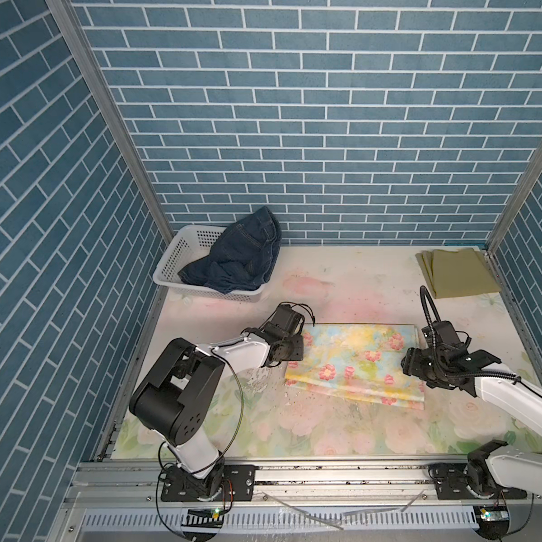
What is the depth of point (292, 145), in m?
0.975
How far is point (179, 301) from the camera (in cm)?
108.9
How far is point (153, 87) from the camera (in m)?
0.853
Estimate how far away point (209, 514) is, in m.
0.729
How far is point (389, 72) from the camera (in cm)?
82.3
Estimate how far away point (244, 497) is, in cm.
73.0
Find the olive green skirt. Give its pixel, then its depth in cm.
(466, 272), 114.1 cm
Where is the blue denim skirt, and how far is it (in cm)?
(246, 253), 116.2 cm
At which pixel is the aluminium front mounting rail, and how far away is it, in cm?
(289, 503), 73.3 cm
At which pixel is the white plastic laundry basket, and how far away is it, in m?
(192, 240), 1.170 m
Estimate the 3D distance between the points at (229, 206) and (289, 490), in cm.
85.5
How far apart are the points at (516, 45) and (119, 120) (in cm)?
101.8
